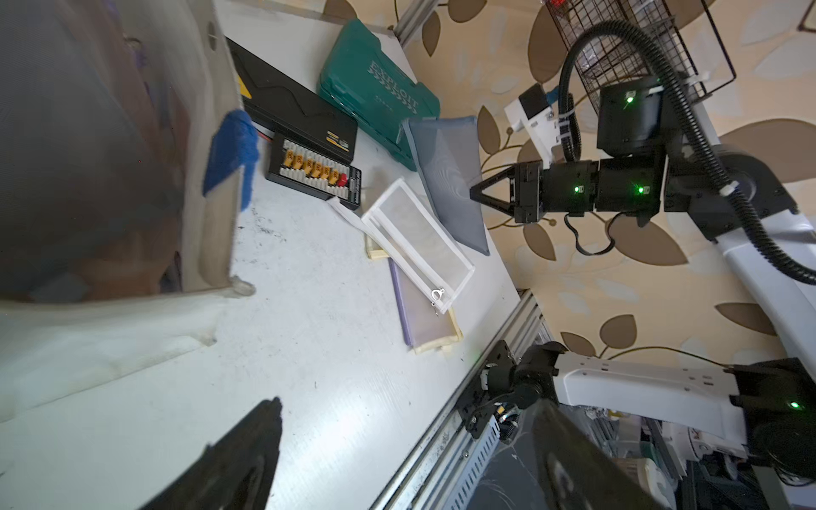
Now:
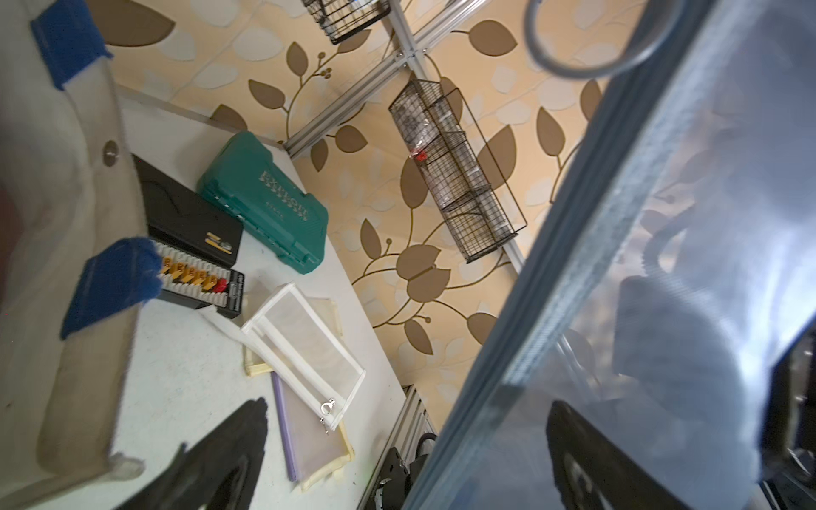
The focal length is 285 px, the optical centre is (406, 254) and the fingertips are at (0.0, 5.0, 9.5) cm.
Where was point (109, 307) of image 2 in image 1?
[225, 171]
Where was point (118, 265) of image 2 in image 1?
[227, 135]
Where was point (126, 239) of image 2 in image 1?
[230, 112]
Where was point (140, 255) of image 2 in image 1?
[238, 125]
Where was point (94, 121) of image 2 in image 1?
[198, 8]
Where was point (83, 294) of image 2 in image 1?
[212, 162]
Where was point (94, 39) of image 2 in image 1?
out of view
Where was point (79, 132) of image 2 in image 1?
[194, 24]
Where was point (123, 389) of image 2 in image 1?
[234, 232]
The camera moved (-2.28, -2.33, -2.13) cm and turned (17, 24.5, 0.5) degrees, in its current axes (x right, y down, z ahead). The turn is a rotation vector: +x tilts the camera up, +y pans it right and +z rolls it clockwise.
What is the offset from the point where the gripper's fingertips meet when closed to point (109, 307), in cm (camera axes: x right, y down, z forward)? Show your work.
In image 1: (225, 171)
Lens distortion: small
Corrected for the turn = (225, 171) rotated by (-17, -24.5, -0.5) degrees = (-10, 243)
Shift in x = -10 - 109 = -119 px
Pixels from centre = -10 - 406 = -416 px
Depth = (focal length * move right - pixels from centre * move ahead) / shift = (285 * (-2.28) - (-416) * (-2.13)) / (-119) = (-649.8 - 886.08) / (-119) = -1535.88 / (-119) = 12.9 cm
Right of the camera = (x - centre x) * depth / focal length = (109 - 406) * 12.9 / 285 = -13.4 cm
Down from the camera = (y - centre y) * depth / focal length = (307 - 254) * 12.9 / 285 = 2.4 cm
Offset = (right, down, depth) - fingertips = (-13.4, 2.4, 12.9) - (0.0, 5.0, 9.5) = (-13.4, -2.6, 3.4) cm
Would closing now pinch that exact spot? no
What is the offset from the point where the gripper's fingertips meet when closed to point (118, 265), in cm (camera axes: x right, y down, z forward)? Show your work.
In image 1: (227, 135)
Lens distortion: small
Corrected for the turn = (227, 135) rotated by (-17, -24.5, -0.5) degrees = (11, 196)
Shift in x = 11 - 118 = -107 px
Pixels from centre = 11 - 406 = -395 px
Depth = (focal length * move right - pixels from centre * move ahead) / shift = (285 * (-2.28) - (-395) * (-2.13)) / (-107) = (-649.8 - 841.35) / (-107) = -1491.15 / (-107) = 13.9 cm
Right of the camera = (x - centre x) * depth / focal length = (118 - 406) * 13.9 / 285 = -14.0 cm
Down from the camera = (y - centre y) * depth / focal length = (265 - 254) * 13.9 / 285 = 0.5 cm
Offset = (right, down, depth) - fingertips = (-14.0, 0.5, 13.9) - (0.0, 5.0, 9.5) = (-14.0, -4.5, 4.4) cm
Would closing now pinch that exact spot? no
